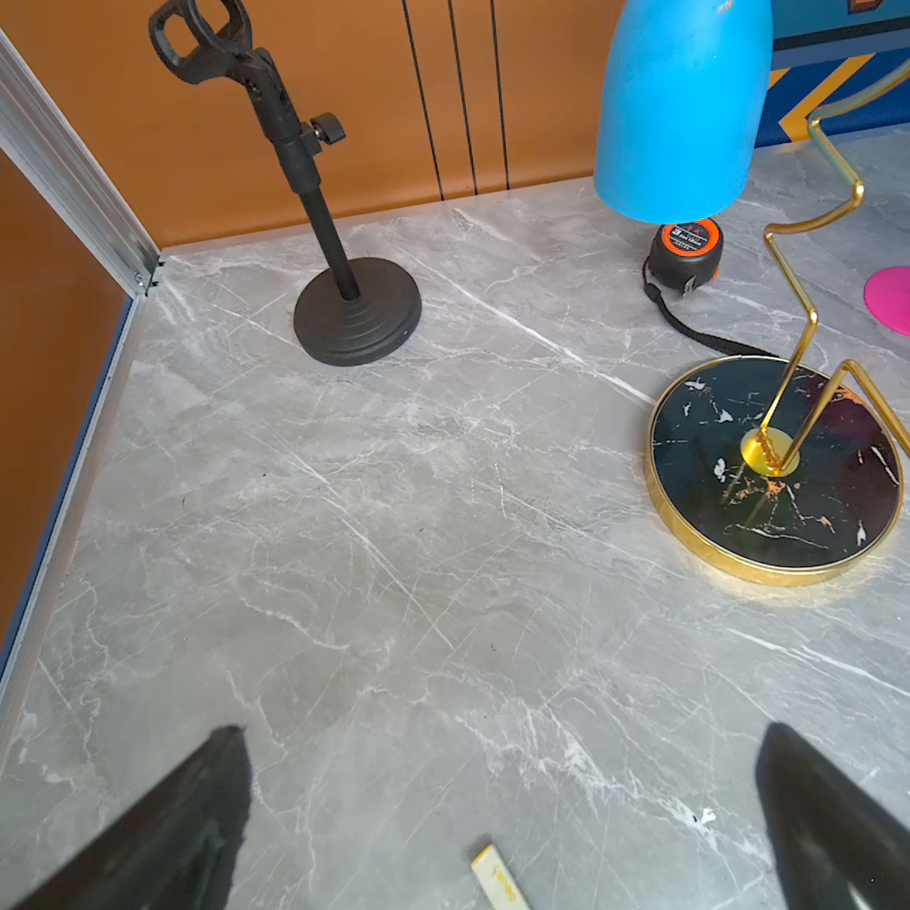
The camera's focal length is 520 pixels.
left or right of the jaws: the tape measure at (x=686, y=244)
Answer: Right.
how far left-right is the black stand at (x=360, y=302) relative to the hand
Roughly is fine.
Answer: 12 cm to the left.
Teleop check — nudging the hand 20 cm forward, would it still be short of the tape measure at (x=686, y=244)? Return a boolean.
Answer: True
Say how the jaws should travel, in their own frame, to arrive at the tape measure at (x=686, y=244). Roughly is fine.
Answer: 14 cm to the right; 4 cm up; 39 cm forward.
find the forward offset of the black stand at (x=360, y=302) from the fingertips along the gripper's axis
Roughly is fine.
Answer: 39 cm.
